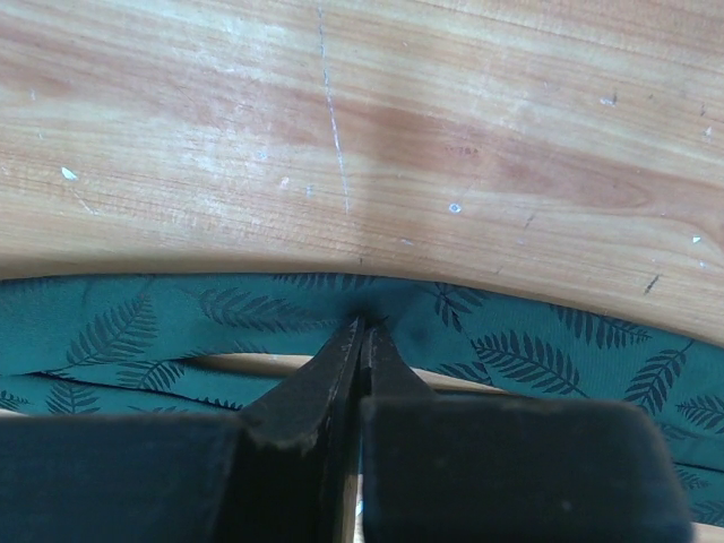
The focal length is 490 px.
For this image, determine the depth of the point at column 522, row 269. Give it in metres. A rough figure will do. Around 0.14 metres
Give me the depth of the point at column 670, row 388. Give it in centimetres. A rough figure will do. Around 15 centimetres
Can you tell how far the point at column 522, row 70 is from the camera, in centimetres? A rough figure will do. Around 11 centimetres
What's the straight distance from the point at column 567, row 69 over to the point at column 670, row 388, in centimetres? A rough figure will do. Around 11 centimetres
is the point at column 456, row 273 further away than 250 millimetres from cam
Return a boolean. False
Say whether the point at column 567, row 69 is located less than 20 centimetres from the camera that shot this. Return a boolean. True
